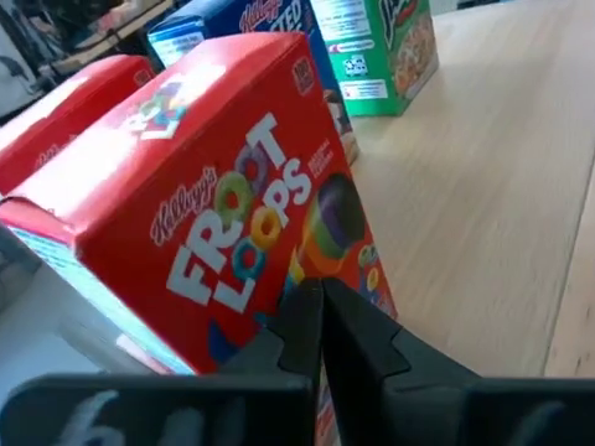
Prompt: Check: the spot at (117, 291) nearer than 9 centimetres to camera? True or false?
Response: true

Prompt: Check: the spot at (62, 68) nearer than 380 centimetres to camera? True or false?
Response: true

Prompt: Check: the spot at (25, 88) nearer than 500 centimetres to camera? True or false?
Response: true

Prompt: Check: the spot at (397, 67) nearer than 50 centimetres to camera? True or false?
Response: true

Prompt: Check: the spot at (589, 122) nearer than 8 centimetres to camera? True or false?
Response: false

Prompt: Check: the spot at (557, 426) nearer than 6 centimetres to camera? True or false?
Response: true

